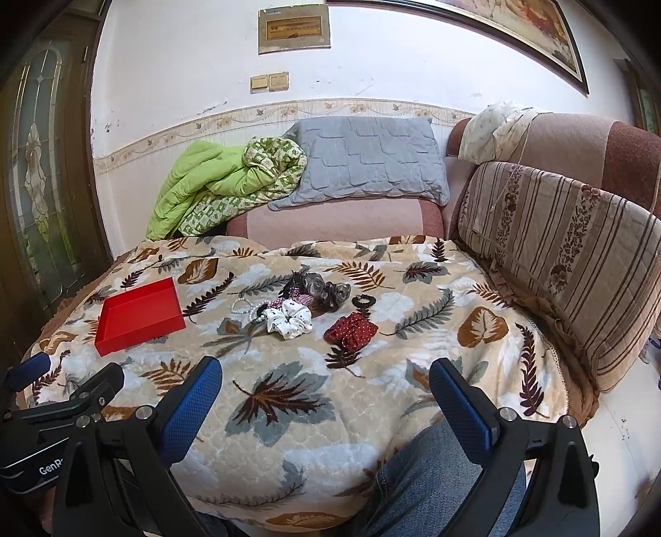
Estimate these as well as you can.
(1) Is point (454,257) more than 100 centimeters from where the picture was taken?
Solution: no
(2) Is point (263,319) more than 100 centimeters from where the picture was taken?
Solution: no
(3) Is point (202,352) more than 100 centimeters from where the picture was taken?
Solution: no
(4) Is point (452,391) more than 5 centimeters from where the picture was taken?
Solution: yes
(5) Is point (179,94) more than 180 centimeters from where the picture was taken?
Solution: no
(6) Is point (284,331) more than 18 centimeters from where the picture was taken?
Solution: yes
